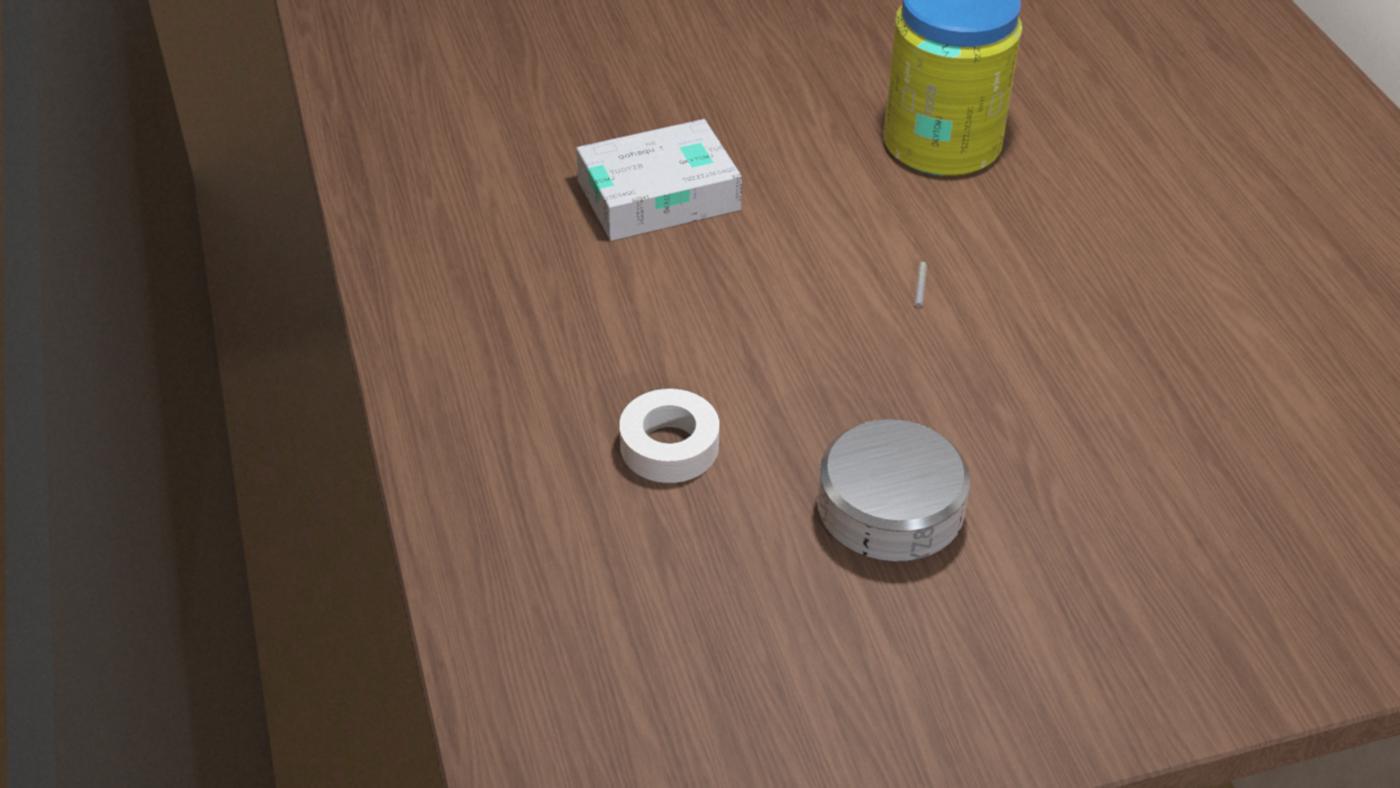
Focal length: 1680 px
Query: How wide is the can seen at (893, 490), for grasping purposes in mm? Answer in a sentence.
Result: The can seen at (893, 490) has a width of 83 mm.
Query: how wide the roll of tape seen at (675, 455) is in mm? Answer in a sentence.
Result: The roll of tape seen at (675, 455) is roughly 58 mm across.
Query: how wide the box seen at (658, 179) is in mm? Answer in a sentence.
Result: To fit around the box seen at (658, 179), the fingers should spread 102 mm.
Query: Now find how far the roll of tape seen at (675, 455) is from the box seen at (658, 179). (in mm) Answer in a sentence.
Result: As the crow flies, the box seen at (658, 179) to the roll of tape seen at (675, 455) is 245 mm.
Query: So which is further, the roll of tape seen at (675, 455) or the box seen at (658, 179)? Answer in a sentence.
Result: As for the roll of tape seen at (675, 455) and the box seen at (658, 179), the farther away is the box.
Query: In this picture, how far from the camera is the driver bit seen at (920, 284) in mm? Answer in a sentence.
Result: In this image, the depth of the driver bit seen at (920, 284) is roughly 1108 mm.
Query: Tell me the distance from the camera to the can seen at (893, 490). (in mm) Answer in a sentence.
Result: The range from the camera to the can seen at (893, 490) is 939 mm.
